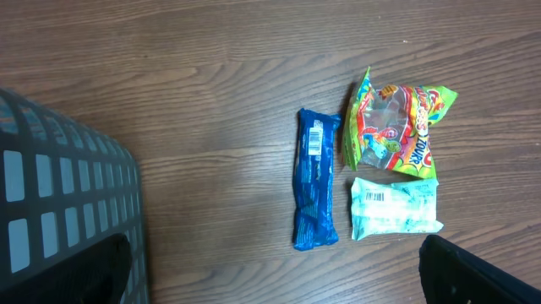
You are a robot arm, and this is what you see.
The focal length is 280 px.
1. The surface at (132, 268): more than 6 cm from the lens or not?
Yes
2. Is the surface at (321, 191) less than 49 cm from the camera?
Yes
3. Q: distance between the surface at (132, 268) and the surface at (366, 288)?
Roughly 37.7 cm
